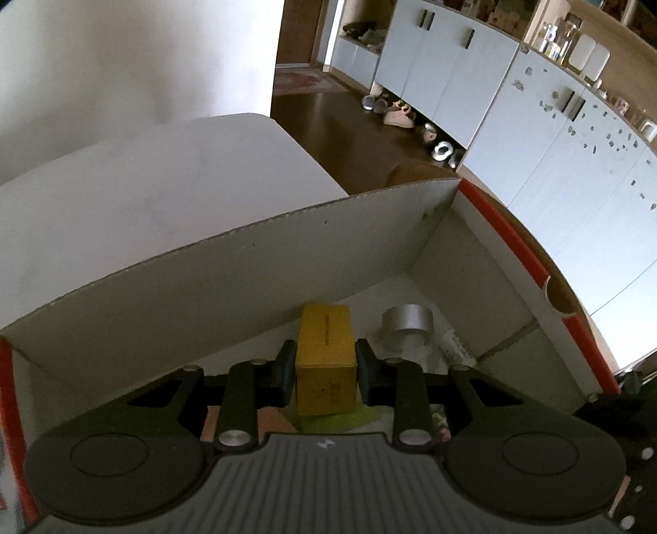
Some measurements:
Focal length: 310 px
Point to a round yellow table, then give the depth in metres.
I can't answer that: there isn't a round yellow table in the photo.

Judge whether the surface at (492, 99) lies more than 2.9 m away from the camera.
nope

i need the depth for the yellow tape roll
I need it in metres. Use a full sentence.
I don't see a yellow tape roll.

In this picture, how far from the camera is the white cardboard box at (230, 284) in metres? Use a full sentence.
The camera sees the white cardboard box at (230, 284) at a depth of 0.142 m.

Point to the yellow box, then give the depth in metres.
(325, 362), 0.130 m

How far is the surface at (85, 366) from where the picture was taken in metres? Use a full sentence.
In this image, the depth of the surface at (85, 366) is roughly 0.118 m.

